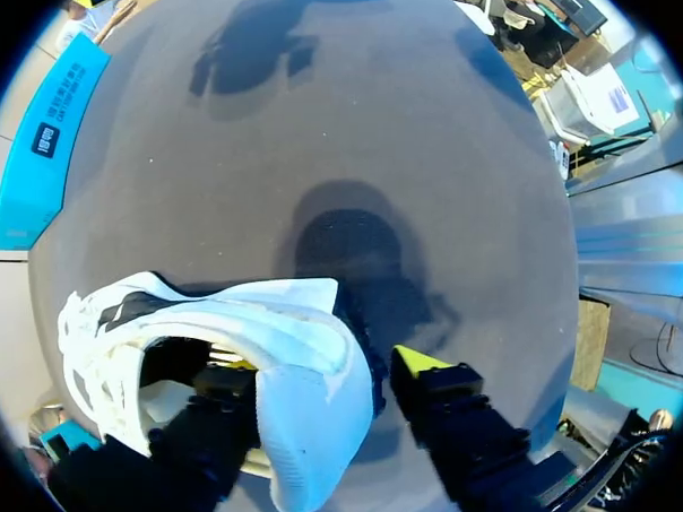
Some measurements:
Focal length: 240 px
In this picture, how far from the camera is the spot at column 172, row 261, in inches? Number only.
6.2
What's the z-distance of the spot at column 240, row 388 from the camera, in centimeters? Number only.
6.3
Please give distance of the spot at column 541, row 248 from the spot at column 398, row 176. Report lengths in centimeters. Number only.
14.6
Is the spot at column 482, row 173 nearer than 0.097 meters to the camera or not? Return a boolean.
False
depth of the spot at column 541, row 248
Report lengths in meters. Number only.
0.158
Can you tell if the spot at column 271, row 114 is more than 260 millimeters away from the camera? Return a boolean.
False
